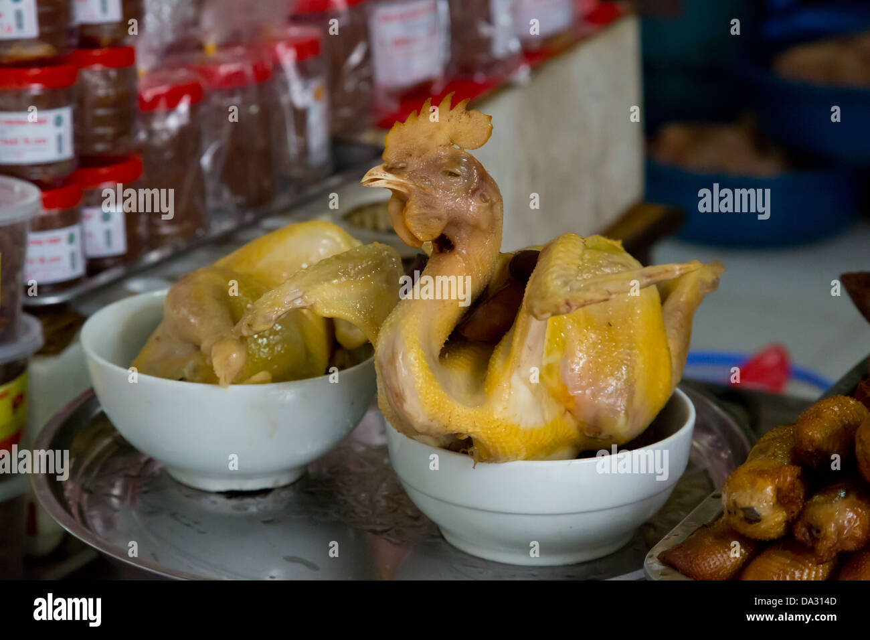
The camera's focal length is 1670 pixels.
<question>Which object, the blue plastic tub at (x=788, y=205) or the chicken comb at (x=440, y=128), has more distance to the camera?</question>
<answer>blue plastic tub</answer>
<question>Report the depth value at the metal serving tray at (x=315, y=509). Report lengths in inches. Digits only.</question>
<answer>41.8</answer>
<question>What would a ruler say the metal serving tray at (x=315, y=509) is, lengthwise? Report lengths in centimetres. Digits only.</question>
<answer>41.8</answer>
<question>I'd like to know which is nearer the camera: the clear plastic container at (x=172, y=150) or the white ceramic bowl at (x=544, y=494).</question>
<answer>white ceramic bowl</answer>
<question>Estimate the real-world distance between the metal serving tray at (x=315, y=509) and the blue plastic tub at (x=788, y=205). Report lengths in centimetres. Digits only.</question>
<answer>159.7</answer>
